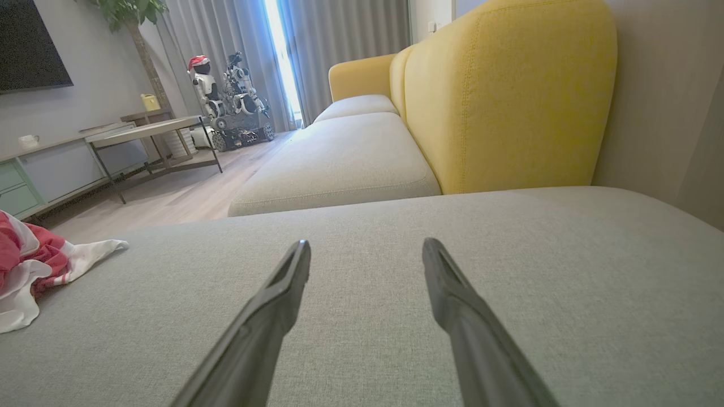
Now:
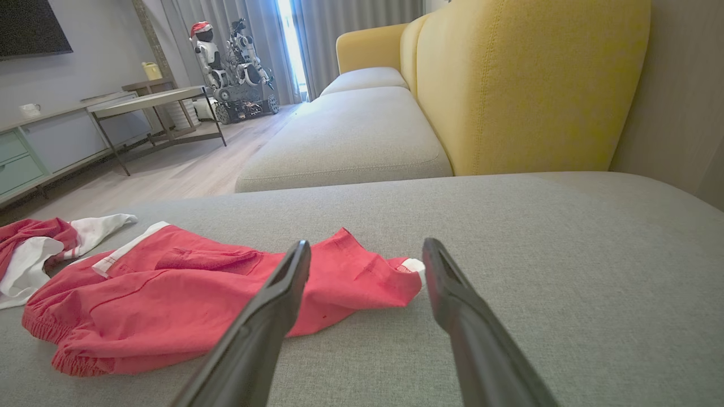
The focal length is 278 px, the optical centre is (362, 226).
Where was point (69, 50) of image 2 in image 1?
[69, 83]
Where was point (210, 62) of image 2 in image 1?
[207, 93]
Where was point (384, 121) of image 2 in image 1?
[374, 145]
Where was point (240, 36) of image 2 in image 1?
[236, 68]
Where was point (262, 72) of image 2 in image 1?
[258, 102]
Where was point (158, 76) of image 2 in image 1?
[156, 106]
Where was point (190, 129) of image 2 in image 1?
[187, 157]
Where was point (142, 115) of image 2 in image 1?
[140, 144]
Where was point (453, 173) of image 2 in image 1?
[441, 192]
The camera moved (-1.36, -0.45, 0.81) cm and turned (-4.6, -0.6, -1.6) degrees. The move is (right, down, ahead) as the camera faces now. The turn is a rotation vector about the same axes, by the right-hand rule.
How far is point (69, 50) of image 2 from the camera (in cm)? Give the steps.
Match in image 1: (69, 83)
Lens distortion: too large to triangulate
Estimated depth ≈ 208.6 cm
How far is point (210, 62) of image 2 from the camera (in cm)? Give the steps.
Match in image 1: (207, 93)
Lens distortion: small
With the camera's turn undone = (207, 93) rotated by (4.6, 0.6, 1.6) degrees = (208, 61)
Shift in x = 208 - 210 = -2 px, too small to triangulate
Estimated depth ≈ 317.4 cm
